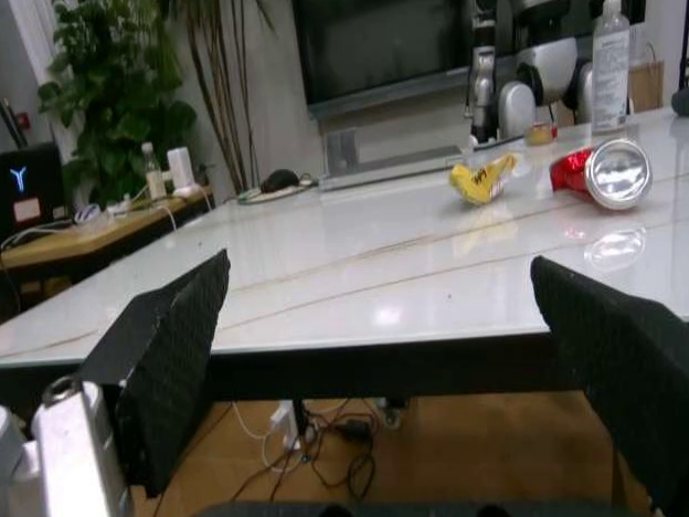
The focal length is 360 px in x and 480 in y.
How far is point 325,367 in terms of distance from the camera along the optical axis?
0.275 m

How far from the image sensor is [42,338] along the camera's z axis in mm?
397

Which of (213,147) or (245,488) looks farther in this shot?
(213,147)

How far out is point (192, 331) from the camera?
9.3 cm

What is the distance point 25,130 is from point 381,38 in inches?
121.19

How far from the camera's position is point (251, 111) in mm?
2734

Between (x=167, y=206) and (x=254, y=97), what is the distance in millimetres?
1440

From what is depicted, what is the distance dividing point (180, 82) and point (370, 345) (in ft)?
8.907

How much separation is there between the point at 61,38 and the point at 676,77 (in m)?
3.578

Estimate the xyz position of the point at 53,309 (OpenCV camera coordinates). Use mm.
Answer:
(-394, 52, 476)

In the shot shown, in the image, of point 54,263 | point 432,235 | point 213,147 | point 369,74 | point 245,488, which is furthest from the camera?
point 213,147

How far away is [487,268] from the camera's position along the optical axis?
1.045 feet

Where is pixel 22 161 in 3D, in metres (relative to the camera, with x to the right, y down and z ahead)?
(-1.237, -0.278, 1.352)

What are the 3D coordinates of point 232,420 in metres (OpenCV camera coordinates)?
(-0.504, 0.546, 1.599)

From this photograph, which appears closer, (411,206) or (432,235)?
(432,235)

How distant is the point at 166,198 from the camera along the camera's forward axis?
158.3 cm

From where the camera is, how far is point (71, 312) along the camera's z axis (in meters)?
0.455

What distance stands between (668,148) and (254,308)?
61.2 centimetres

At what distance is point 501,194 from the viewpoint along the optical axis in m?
0.496

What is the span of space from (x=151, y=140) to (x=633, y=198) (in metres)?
2.693

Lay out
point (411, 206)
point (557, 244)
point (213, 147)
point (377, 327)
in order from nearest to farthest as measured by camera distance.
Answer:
point (377, 327) < point (557, 244) < point (411, 206) < point (213, 147)

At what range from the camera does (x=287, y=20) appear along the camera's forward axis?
249.7cm

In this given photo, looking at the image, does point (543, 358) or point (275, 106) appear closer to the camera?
point (543, 358)
